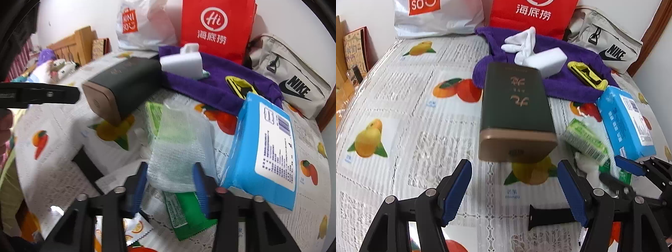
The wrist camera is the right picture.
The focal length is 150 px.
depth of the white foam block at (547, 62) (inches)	9
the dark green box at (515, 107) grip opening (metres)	0.08
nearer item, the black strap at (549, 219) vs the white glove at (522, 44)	black strap
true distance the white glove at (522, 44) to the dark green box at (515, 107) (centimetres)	21
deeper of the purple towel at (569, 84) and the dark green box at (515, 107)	purple towel
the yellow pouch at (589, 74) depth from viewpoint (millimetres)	341
